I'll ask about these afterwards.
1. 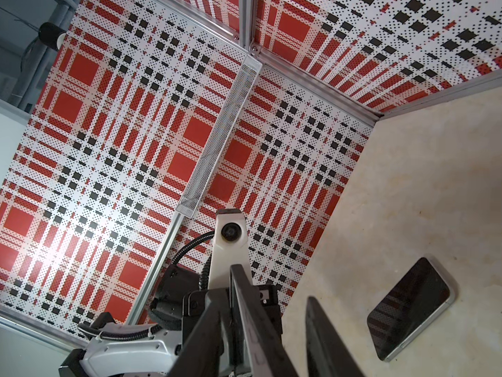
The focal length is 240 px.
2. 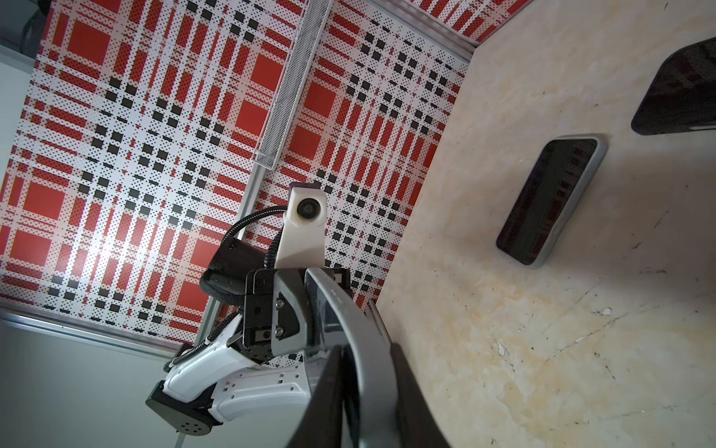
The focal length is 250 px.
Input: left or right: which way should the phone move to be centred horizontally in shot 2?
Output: left
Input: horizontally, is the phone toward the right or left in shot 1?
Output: right
